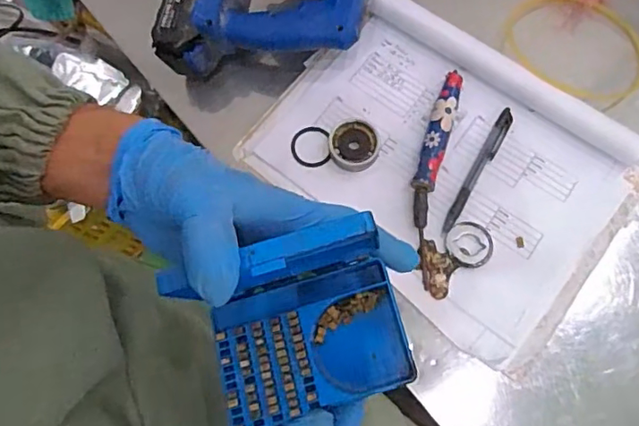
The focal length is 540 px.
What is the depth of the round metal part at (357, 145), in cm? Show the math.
Endpoints: (354, 119), (354, 172)
Real size ≈ 5.1 cm
Apparent size = 172 - 119 = 53 px
Distance from the camera = focal length * real size / apparent size = 540 * 5.1 / 53 = 52.0 cm
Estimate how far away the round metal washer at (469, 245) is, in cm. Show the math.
Endpoints: (444, 245), (494, 245)
Real size ≈ 4.4 cm
Apparent size = 494 - 444 = 50 px
Distance from the camera = focal length * real size / apparent size = 540 * 4.4 / 50 = 47.5 cm
